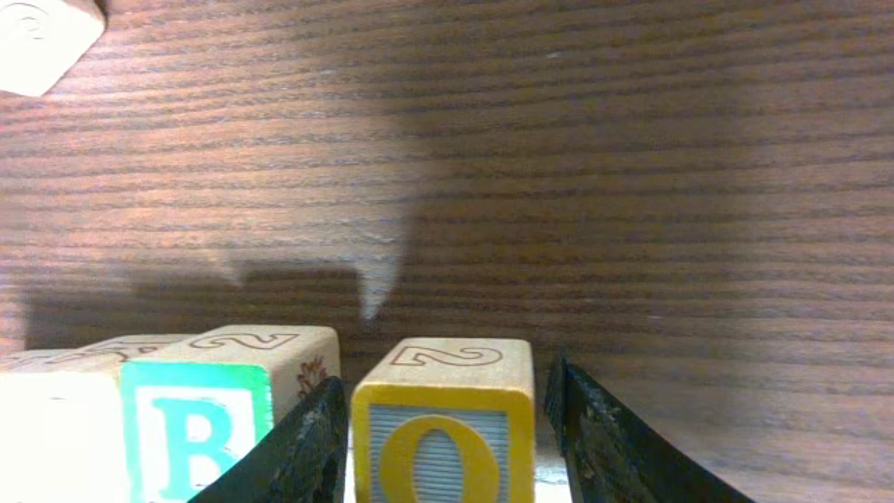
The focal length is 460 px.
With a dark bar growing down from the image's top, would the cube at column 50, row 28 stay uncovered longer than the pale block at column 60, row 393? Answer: No.
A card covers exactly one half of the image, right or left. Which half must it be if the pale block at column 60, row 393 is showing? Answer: Right.
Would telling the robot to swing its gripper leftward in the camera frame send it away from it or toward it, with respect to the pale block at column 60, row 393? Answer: Toward it.
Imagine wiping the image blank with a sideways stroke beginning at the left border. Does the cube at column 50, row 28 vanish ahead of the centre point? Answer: Yes.
